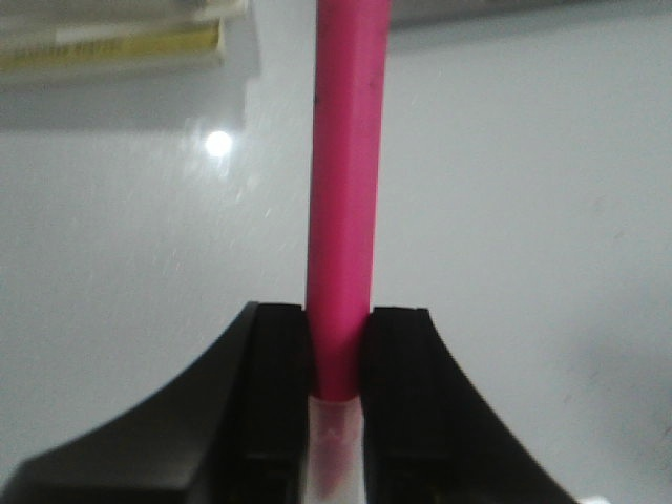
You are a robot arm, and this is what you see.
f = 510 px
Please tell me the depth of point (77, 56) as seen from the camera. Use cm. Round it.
Point (77, 56) sits about 25 cm away.

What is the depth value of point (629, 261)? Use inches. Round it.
Approximately 10 in.

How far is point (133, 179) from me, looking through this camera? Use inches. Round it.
Looks like 10 in.

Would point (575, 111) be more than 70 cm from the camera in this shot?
No.

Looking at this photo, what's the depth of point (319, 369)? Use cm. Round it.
It's 11 cm away.

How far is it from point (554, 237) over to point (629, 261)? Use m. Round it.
Estimated: 0.04 m.

